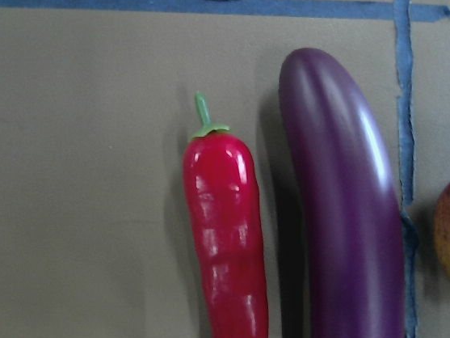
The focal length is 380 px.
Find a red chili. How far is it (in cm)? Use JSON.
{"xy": [220, 187], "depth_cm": 16.1}
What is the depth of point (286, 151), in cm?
19.4
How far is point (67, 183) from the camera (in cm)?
18.7
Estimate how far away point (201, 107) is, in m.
0.191
